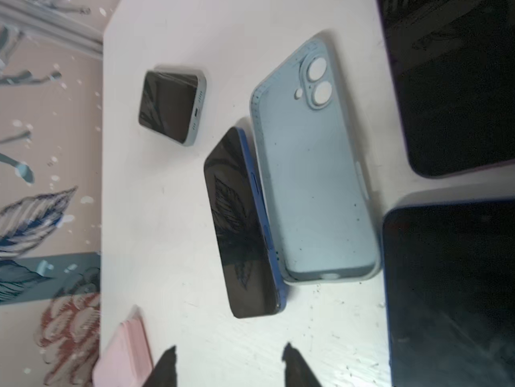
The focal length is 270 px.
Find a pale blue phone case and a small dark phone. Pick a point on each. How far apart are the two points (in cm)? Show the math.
Pale blue phone case: pixel (315, 193), depth ≈ 18.9 cm
Small dark phone: pixel (246, 246), depth ≈ 23.1 cm
Offset in the image plane ≈ 6.1 cm
Depth offset = 23.1 - 18.9 = 4.2 cm
Straight-line distance = sqrt(offset in the image plane^2 + depth offset^2) = sqrt(6.1^2 + 4.2^2) = 7.4 cm
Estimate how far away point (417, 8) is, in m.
0.138
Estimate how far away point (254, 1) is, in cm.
23.9
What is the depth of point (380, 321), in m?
0.156
